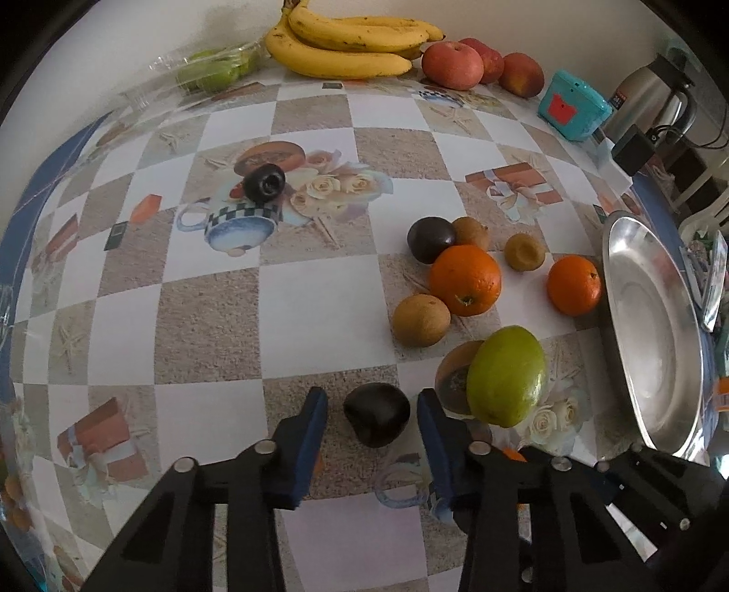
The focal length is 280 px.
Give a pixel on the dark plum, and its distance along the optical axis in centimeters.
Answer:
(377,415), 11.0 centimeters

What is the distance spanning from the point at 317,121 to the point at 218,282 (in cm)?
15.8

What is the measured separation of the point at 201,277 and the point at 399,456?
0.146 meters

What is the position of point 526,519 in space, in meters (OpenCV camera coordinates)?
(0.094, 0.118, 0.116)

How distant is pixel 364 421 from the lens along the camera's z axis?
0.360 ft

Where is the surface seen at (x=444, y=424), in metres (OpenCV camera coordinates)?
(0.027, 0.037, 0.094)

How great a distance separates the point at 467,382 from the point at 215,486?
11.0cm

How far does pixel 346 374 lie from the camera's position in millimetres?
134

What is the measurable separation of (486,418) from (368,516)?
74 mm

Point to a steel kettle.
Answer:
(646, 98)

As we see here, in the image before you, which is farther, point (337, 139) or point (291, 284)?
point (337, 139)

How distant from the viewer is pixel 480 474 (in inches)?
2.68

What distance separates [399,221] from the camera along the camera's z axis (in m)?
0.165

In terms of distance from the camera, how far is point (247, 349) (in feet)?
0.433

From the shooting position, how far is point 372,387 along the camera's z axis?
4.60 inches

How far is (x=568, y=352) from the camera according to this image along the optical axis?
0.152m

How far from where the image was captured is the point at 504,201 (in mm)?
183

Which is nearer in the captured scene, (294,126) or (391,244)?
(391,244)

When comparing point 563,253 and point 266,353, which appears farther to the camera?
point 563,253
